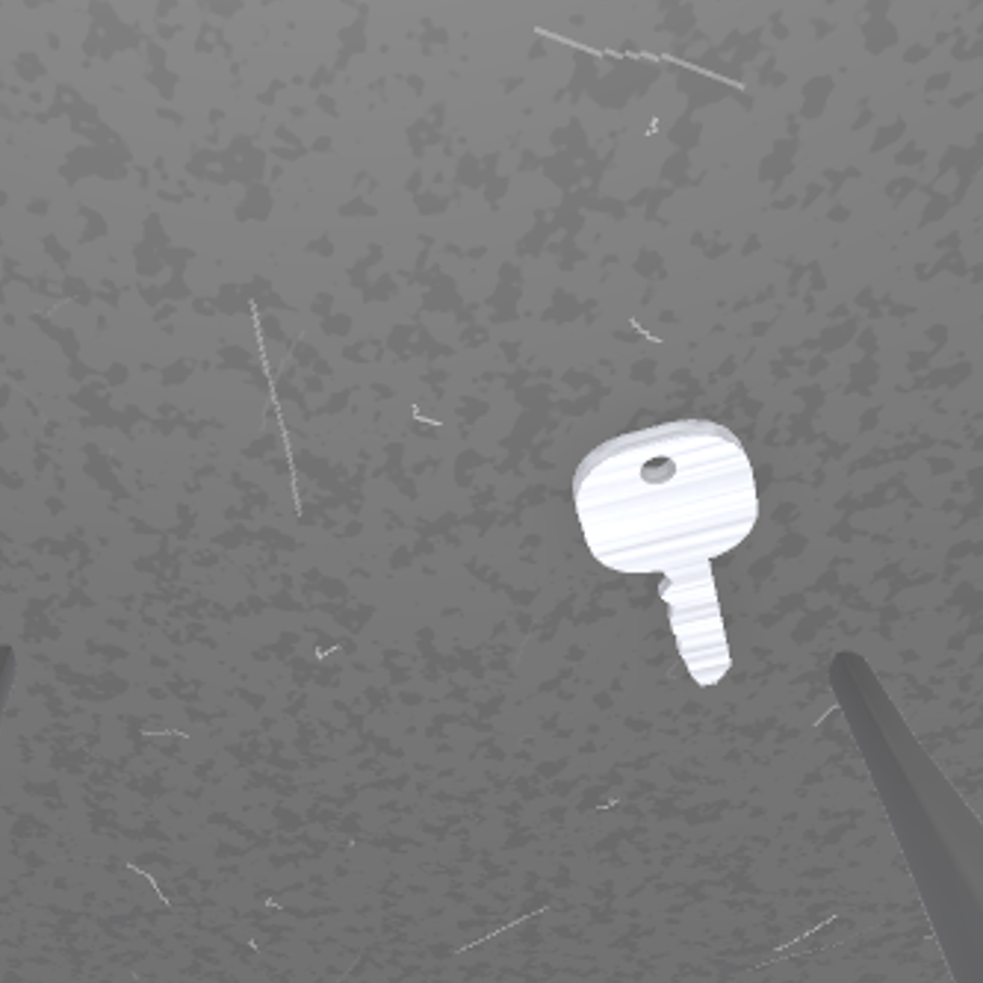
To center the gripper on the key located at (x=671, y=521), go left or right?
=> Right, I think.
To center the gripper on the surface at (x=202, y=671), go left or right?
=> Left, I think.
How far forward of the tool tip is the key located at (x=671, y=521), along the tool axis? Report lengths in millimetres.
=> 8mm along the approach axis.
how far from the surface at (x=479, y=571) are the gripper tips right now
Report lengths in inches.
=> 0.5in, roughly.
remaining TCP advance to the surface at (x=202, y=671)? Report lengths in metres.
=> Roughly 0.012m ahead of the tips.
